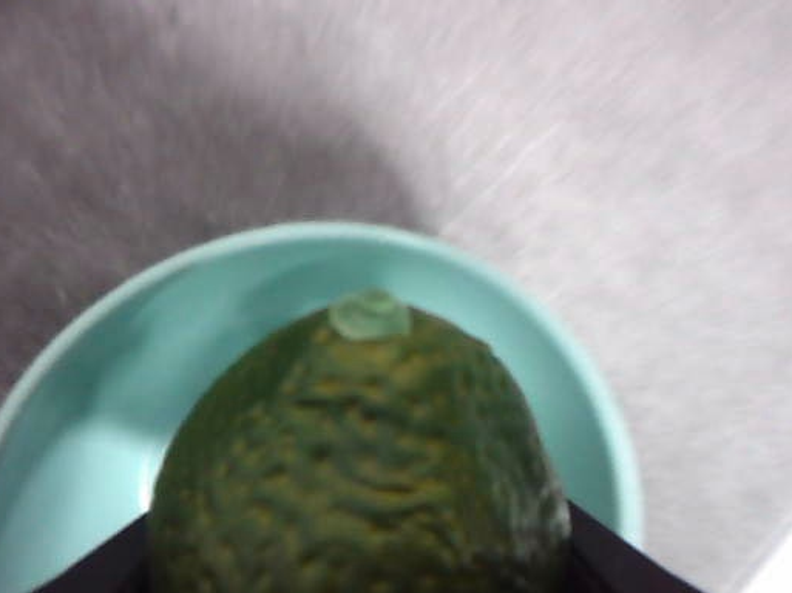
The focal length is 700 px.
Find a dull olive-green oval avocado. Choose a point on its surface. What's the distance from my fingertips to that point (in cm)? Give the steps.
Where the fingertips would meet: at (369, 490), depth ≈ 12.3 cm
Dull olive-green oval avocado: at (360, 510), depth ≈ 7.0 cm
Forward = object depth − fingertip depth = 7.0 − 12.3 = -5.3 cm
Right of the fingertips ≈ -0.1 cm
Down from the fingertips ≈ -1.1 cm
Total distance = √(forward² + right² + down²) = √((-5.3)² + (-0.1)² + (-1.1)²) = 5.4 cm
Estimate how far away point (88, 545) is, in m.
0.15
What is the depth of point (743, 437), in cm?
21.4
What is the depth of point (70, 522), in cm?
14.5
